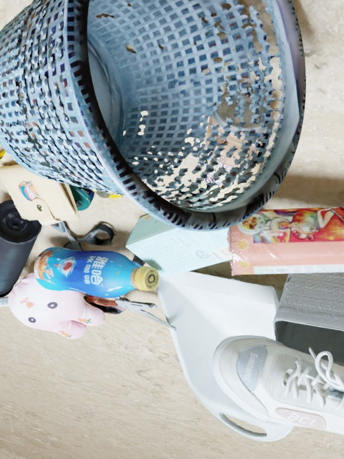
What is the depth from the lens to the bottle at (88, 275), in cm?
80.8
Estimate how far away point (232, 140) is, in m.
0.547
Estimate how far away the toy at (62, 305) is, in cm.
95.7
